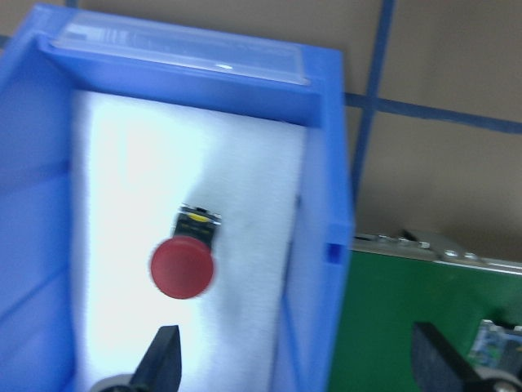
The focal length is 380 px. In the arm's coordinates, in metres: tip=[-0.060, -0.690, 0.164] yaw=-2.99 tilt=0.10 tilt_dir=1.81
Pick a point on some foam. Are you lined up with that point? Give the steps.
Foam: pixel (148, 157)
Spot straight below the gripper: (278, 241)
Error right in the image ~ -0.091 m
Error up in the image ~ 0.062 m
Image right, in the arm's axes = (cos(yaw), sin(yaw)) = (cos(-2.99), sin(-2.99)) = (-0.989, -0.151)
Image up, in the arm's axes = (-sin(yaw), cos(yaw)) = (0.151, -0.989)
Move = error right * image right + error up * image up = -0.091 * (-0.989, -0.151) + 0.062 * (0.151, -0.989) = (0.099, -0.048) m
New position = tip + move = (-0.060, -0.690) + (0.099, -0.048) = (0.039, -0.738) m
Distance to move = sqrt(0.099**2 + (-0.048)**2) = 0.110 m
Lined up (within 0.02 m)? 0.110 >= 0.02, so no
